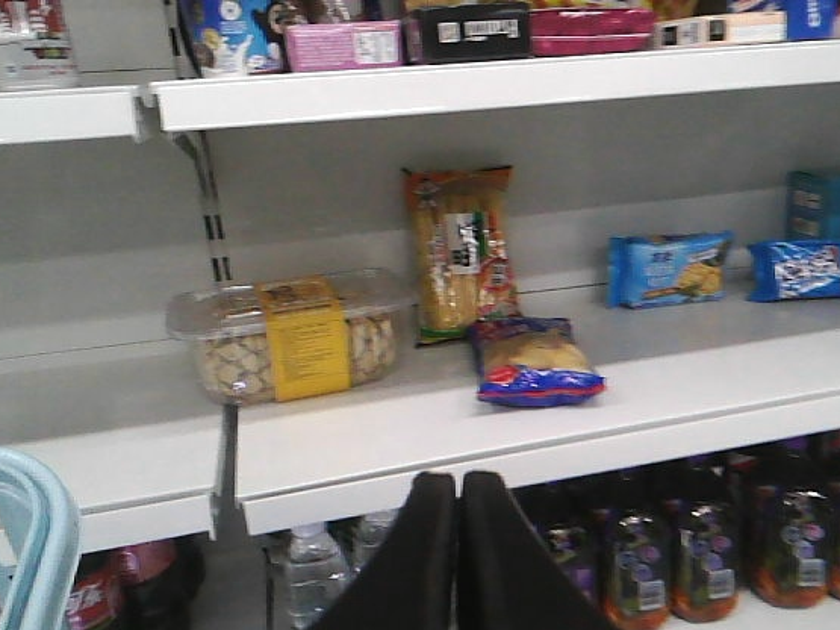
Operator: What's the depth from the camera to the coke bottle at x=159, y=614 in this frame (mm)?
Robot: 778 millimeters
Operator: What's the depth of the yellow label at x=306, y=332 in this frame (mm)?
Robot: 699 millimeters
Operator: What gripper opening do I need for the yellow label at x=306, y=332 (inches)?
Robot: 2.8 inches
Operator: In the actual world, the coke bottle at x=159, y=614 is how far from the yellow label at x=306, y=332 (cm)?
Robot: 34.5 centimeters
